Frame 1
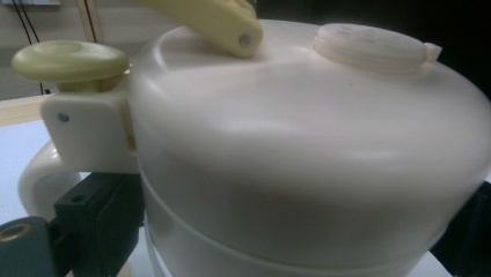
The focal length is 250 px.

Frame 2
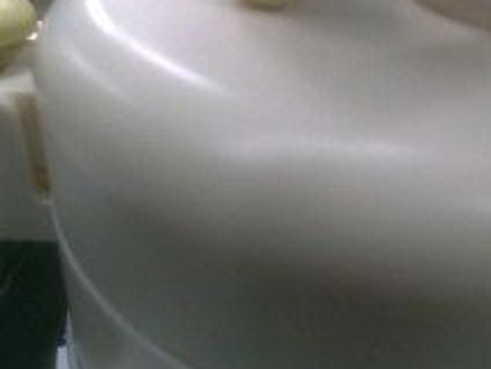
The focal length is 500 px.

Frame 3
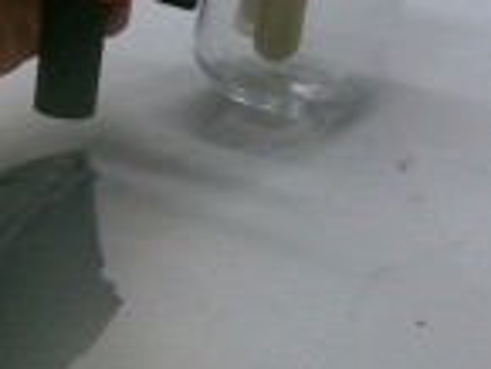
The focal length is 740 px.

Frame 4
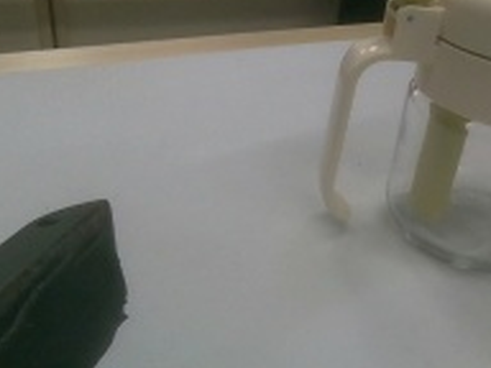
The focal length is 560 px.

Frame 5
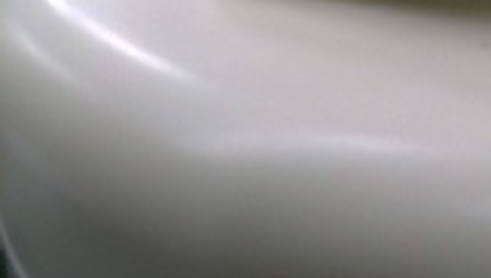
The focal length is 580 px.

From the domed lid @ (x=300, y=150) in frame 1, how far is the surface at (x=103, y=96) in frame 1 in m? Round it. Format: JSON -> {"estimate_m": 0.05}
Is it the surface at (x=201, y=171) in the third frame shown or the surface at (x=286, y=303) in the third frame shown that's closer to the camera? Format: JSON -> {"estimate": "surface at (x=286, y=303) in the third frame shown"}
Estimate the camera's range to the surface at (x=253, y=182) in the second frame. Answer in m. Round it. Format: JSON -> {"estimate_m": 0.04}
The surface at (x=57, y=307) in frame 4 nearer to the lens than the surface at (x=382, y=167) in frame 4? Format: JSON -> {"estimate": true}
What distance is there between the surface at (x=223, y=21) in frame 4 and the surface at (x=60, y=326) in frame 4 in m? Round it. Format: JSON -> {"estimate_m": 1.69}
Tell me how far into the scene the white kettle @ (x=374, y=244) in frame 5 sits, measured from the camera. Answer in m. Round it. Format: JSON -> {"estimate_m": 0.04}
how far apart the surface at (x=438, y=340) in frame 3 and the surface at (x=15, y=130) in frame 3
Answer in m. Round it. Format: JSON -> {"estimate_m": 0.22}
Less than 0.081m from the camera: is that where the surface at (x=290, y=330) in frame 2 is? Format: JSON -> {"estimate": true}
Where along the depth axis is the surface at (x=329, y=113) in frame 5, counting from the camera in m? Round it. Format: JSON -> {"estimate_m": 0.05}
